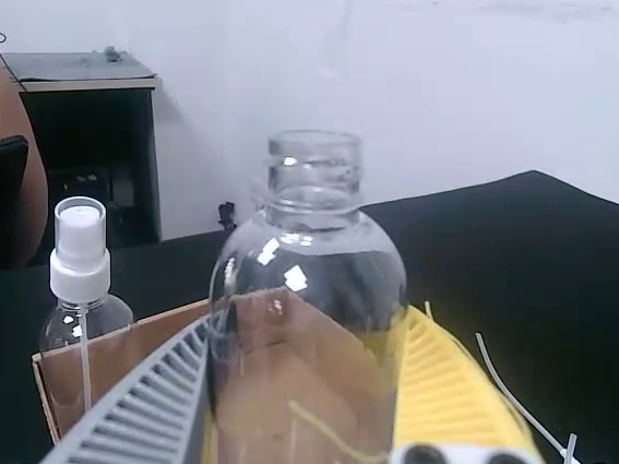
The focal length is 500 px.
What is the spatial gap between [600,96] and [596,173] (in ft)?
0.337

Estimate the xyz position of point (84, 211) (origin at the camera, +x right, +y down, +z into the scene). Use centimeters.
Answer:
(-8.3, -0.8, 18.2)

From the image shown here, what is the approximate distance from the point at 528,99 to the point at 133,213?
1347 mm

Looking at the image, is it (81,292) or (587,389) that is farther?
(587,389)

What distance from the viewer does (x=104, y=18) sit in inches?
63.17

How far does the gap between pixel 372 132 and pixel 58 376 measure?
0.876 meters

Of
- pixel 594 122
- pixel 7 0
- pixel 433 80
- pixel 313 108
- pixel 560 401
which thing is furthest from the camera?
pixel 7 0

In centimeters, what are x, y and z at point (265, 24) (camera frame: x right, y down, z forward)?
(-11.1, -52.8, 126.5)

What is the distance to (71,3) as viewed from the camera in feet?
5.162

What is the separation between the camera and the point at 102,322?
209mm

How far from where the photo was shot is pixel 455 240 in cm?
56.0

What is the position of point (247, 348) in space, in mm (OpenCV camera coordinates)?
(-12, 23, 97)

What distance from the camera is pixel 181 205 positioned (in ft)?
5.763

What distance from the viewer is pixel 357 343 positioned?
0.096 metres

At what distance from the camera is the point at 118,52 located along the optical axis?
166.6 cm

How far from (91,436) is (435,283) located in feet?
1.375

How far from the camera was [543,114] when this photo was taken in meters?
0.729

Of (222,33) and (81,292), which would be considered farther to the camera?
(222,33)

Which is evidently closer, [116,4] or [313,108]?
[313,108]

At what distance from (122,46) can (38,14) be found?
0.262m

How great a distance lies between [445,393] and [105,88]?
5.295 ft

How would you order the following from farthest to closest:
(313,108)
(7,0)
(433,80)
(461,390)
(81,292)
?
1. (7,0)
2. (313,108)
3. (433,80)
4. (81,292)
5. (461,390)

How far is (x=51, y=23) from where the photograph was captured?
158.5 centimetres
